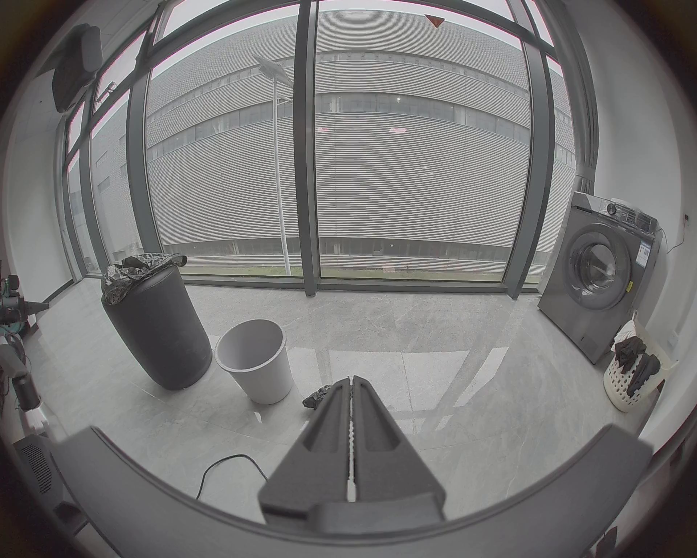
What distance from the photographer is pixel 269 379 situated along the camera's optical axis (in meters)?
0.505

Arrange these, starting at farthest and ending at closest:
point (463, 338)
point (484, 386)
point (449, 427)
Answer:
1. point (463, 338)
2. point (484, 386)
3. point (449, 427)

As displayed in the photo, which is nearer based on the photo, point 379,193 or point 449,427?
point 449,427

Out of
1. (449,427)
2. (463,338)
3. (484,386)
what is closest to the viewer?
(449,427)

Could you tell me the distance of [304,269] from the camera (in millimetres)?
1129

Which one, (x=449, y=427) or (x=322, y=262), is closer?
(x=449, y=427)

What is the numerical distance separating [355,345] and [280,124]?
1.268 meters

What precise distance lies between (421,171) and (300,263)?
0.954 metres

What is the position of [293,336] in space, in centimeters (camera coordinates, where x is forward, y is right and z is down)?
(87.5, -27.0, 27.7)

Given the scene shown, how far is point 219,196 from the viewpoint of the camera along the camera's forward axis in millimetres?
1046

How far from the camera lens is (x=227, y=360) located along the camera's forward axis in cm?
52.6

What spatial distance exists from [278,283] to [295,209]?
1.655 ft

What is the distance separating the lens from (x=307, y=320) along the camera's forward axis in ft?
3.229

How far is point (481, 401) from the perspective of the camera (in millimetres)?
542

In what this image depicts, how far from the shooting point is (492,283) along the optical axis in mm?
1230

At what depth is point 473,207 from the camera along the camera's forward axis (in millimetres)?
1010

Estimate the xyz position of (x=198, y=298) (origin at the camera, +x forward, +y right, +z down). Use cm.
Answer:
(112.6, -108.3, 13.2)

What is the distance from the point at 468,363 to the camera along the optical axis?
0.710m

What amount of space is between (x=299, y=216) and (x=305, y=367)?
0.760 m

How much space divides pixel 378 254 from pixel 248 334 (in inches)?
34.18

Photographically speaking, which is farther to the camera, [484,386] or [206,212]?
[206,212]

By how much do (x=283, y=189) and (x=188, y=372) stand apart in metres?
1.061

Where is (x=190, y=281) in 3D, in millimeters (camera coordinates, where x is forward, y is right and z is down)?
(1277, -1310, 11)
